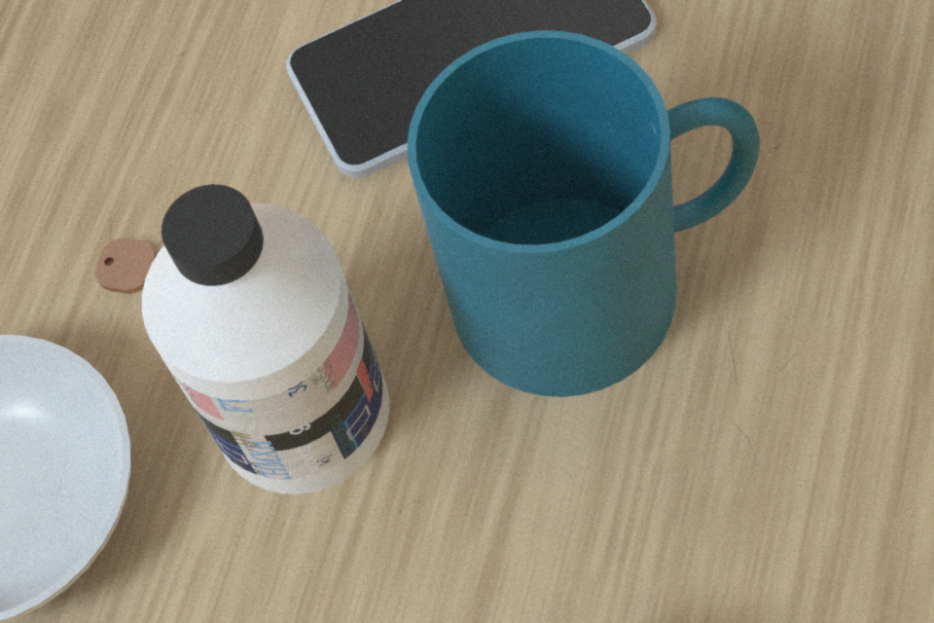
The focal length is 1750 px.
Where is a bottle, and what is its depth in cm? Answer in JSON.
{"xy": [265, 340], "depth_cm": 56.7}
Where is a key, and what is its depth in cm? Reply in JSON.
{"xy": [125, 265], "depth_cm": 71.3}
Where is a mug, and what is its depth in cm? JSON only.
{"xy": [554, 178], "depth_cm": 68.7}
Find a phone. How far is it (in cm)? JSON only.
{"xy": [408, 51], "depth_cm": 73.9}
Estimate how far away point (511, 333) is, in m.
0.62
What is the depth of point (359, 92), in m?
0.73
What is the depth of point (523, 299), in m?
0.60
